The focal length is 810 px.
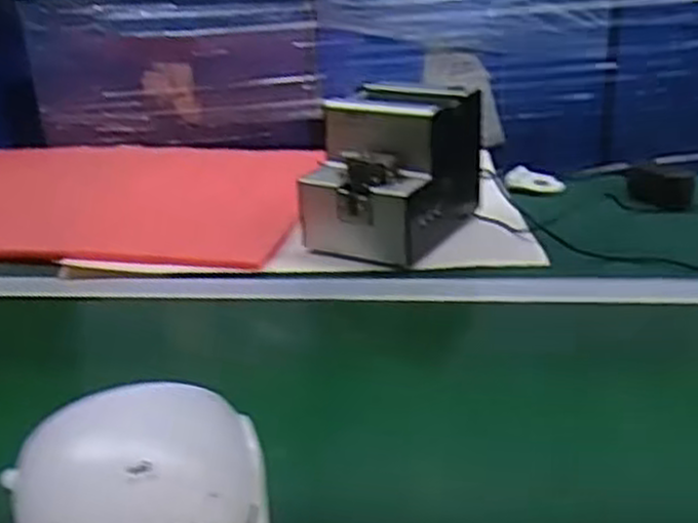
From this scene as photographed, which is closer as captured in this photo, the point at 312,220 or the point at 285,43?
the point at 312,220

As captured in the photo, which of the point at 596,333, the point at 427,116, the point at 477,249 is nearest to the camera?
the point at 427,116

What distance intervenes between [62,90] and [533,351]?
2.574 feet

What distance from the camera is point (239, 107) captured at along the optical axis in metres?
1.188

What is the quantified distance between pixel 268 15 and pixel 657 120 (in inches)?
22.36

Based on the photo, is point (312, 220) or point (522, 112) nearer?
point (312, 220)

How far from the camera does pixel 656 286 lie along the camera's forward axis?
30.99 inches

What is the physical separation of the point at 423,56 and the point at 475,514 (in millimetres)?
670

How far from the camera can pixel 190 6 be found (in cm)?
111.8

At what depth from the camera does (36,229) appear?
1.095m

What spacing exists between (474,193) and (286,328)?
0.413 metres

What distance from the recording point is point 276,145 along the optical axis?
1.202 metres

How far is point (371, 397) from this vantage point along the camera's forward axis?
1.185 metres

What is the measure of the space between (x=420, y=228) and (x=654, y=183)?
373 millimetres

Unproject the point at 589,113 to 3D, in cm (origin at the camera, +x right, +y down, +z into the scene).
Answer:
(34.4, -21.2, 114.4)

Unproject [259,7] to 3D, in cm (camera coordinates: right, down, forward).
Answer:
(-12.2, -34.6, 111.6)

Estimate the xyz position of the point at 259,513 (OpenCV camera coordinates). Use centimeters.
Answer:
(-4.5, 12.6, 41.0)

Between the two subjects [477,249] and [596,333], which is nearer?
[477,249]

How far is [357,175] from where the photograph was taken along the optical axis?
789mm

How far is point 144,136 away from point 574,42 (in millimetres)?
627

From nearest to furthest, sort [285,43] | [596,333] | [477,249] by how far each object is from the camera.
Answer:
1. [477,249]
2. [285,43]
3. [596,333]

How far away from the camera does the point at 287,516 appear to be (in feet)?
3.866

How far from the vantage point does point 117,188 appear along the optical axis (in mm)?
1160
